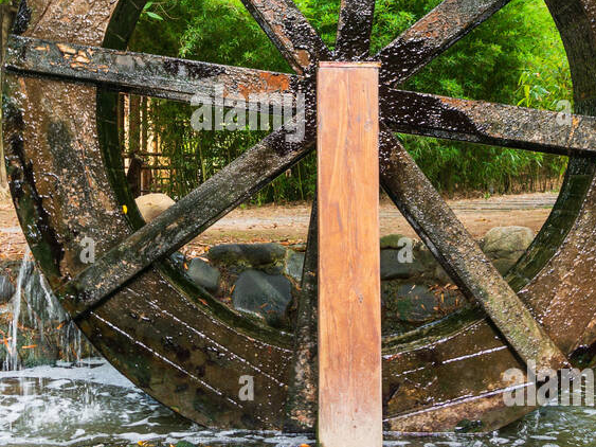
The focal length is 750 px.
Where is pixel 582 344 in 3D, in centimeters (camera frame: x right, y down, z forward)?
(118, 50, 328)

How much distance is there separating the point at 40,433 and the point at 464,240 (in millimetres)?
2034

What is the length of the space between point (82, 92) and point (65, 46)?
21cm

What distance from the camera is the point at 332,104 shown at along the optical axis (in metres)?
2.53

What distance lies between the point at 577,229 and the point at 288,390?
144cm

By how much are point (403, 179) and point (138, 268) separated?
3.72 ft

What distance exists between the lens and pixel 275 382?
319 cm

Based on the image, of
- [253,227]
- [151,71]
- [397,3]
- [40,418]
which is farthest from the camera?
[397,3]

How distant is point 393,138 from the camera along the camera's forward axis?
3087 mm

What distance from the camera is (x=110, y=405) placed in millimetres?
3828

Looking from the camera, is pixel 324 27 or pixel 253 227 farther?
pixel 324 27

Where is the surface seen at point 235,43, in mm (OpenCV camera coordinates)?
(-646, -1842, 7563)

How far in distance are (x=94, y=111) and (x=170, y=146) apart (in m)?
4.95

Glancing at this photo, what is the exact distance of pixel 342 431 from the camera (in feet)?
8.49

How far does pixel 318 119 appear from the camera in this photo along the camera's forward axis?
2575 mm

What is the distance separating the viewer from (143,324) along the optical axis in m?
3.15

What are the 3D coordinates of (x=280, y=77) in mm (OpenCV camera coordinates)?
(-77, -599, 3049)

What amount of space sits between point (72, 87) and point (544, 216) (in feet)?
14.0

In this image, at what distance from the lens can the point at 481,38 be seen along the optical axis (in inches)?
291

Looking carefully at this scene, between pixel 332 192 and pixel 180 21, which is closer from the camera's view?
pixel 332 192

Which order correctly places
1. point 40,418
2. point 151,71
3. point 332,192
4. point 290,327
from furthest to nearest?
point 290,327 → point 40,418 → point 151,71 → point 332,192

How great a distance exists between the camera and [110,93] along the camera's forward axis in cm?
360

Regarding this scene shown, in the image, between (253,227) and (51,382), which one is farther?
(253,227)
